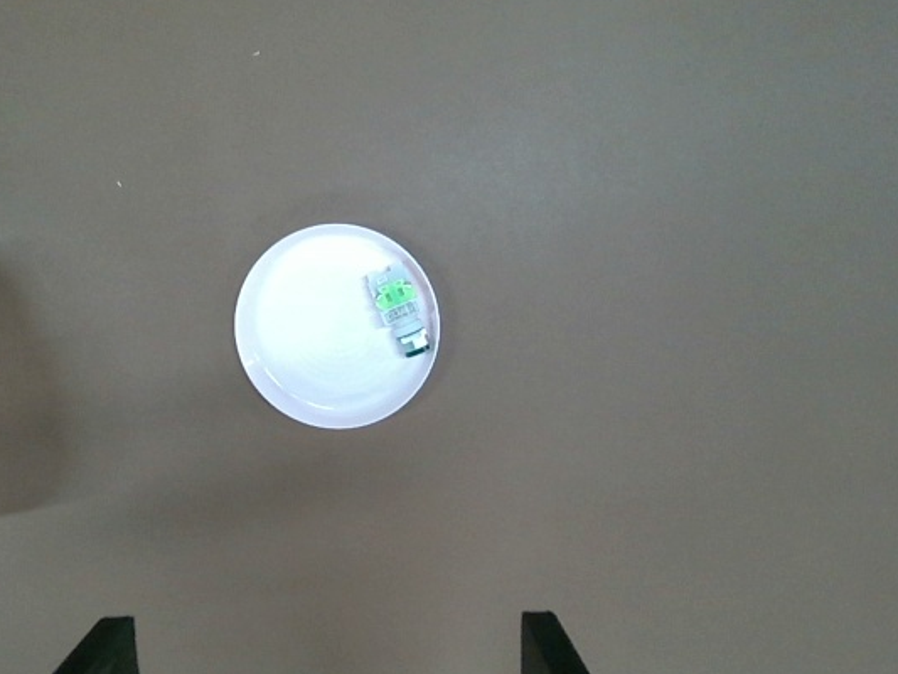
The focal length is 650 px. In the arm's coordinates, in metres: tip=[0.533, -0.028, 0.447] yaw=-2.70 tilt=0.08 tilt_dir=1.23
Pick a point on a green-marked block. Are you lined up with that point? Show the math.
Green-marked block: at (398, 310)
Going straight down, the gripper lands at: (384, 369)
Offset right in the picture ≈ 0.014 m
Offset up in the picture ≈ 0.054 m
Picture right, in the arm's axes = (cos(yaw), sin(yaw)) = (cos(-2.70), sin(-2.70)) = (-0.904, -0.427)
Picture up, in the arm's axes = (-sin(yaw), cos(yaw)) = (0.427, -0.904)
Move = offset right · picture right + offset up · picture up = 0.014 · (-0.904, -0.427) + 0.054 · (0.427, -0.904) = (0.010, -0.055) m
Goal = tip + move = (0.533, -0.028) + (0.010, -0.055) = (0.543, -0.083) m
Length of the move = √(0.010² + (-0.055)²) = 0.056 m
Lined up (within 0.02 m)? 0.056 ≥ 0.02, so no
